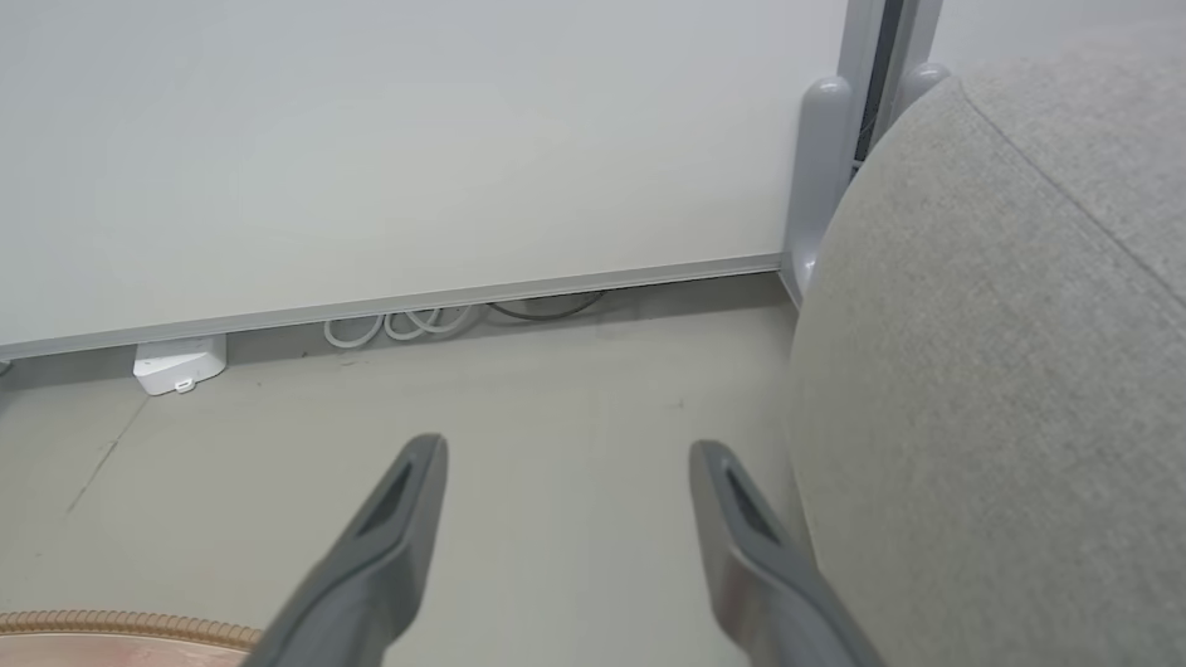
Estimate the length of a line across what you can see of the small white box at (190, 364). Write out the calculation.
Real size ≈ 10.2 cm
Edge pixels: (132, 371), (226, 360)
Size in the image = √((226 − 132)² + (371 − 360)²) = 95 px
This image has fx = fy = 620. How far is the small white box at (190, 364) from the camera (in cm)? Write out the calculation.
Depth = focal length × real size ÷ size in the image = 620 × 10.2 ÷ 95 = 66.6 cm
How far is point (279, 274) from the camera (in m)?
0.618
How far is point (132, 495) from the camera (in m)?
0.598
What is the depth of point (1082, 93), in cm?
20.5
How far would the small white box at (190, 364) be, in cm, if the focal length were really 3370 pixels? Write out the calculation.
Depth = focal length × real size ÷ size in the image = 3370 × 10.2 ÷ 95 = 361.8 cm
